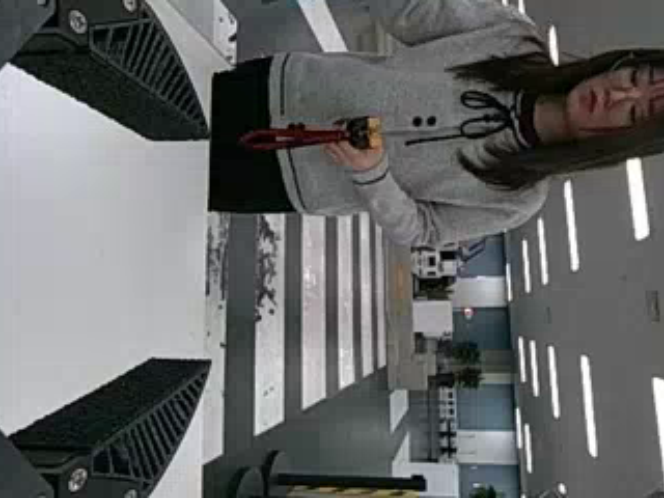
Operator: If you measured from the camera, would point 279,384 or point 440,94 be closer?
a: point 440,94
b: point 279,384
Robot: a
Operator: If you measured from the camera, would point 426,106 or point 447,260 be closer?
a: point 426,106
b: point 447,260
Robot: a
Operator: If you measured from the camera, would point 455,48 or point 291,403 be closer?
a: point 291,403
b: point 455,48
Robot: b
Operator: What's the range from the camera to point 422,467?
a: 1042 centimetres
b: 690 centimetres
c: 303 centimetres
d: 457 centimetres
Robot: b
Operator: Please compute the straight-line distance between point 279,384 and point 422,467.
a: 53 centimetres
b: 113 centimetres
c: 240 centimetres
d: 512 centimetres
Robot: d
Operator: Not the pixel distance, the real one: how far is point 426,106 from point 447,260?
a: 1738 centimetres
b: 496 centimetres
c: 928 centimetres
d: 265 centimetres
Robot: c
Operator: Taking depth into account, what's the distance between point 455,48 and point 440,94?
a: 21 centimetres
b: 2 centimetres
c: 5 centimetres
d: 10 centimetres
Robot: d
